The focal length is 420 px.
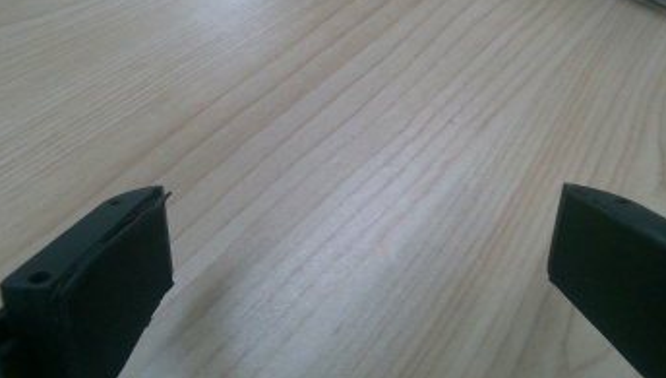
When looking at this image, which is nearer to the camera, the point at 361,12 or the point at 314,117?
the point at 314,117

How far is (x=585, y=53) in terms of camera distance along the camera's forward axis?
0.17 meters

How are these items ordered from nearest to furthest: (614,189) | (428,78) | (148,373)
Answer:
(148,373) → (614,189) → (428,78)

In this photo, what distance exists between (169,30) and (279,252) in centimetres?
10.6

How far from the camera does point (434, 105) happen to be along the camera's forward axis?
0.493 ft

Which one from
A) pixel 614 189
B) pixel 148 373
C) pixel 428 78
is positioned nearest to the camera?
pixel 148 373

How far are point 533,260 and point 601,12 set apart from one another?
0.399 ft

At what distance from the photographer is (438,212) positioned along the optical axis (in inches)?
5.12

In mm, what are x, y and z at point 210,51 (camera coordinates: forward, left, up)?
(160, 48, 53)

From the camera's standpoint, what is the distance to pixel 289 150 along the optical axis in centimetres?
13.9

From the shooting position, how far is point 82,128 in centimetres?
14.0

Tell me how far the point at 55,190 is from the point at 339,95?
99mm

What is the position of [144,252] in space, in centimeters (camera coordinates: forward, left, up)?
(7.8, 3.6, -1.2)

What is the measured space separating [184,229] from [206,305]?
24mm

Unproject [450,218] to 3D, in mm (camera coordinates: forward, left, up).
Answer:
(129, -35, -9)

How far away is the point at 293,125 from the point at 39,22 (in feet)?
0.39

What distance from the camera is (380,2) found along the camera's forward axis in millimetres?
176

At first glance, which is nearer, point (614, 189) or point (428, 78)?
point (614, 189)

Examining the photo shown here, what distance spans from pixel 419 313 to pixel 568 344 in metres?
0.04

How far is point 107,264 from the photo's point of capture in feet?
0.22

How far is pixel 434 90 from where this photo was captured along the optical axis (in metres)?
0.15

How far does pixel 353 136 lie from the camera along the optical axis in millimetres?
143

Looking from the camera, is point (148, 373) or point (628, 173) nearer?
point (148, 373)
